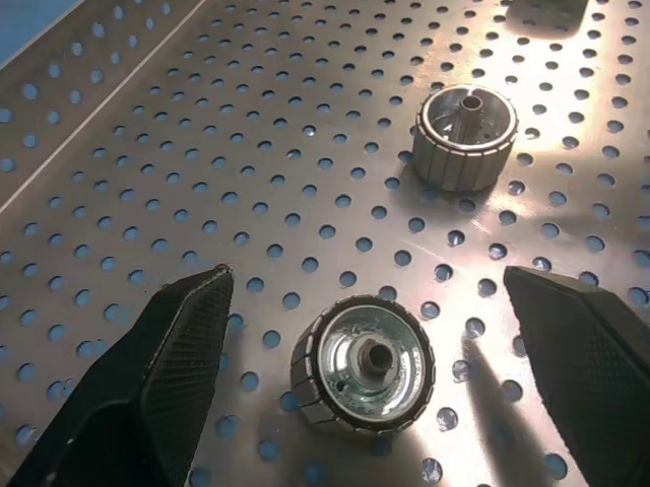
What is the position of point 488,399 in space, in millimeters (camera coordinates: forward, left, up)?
(115, -48, -46)

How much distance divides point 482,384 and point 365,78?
145mm

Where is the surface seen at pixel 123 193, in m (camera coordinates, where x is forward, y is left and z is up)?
(0.171, 0.087, 0.022)

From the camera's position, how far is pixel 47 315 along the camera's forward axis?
0.470 feet

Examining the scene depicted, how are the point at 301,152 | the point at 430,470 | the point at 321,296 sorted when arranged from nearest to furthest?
the point at 430,470
the point at 321,296
the point at 301,152

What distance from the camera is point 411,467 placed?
108 mm

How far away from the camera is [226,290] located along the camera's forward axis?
97 millimetres

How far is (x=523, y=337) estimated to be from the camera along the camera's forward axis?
0.093 m

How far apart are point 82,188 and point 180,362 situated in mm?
137

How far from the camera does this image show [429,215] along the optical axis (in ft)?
0.494

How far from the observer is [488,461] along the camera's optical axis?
10.7cm

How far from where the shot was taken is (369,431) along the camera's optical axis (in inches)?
3.72

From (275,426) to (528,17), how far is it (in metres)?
0.231

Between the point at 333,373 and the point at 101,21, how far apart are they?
0.185 meters

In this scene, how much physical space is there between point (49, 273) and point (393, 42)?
19.2cm

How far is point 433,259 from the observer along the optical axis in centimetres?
14.1

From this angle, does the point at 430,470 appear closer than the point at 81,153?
Yes

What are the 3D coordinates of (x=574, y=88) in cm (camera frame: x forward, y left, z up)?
(17.9, -11.4, 7.1)

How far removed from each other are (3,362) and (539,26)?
279 mm

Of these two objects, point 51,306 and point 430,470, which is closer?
point 430,470

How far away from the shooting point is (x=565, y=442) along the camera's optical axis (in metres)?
0.076

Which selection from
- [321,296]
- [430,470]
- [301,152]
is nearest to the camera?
[430,470]
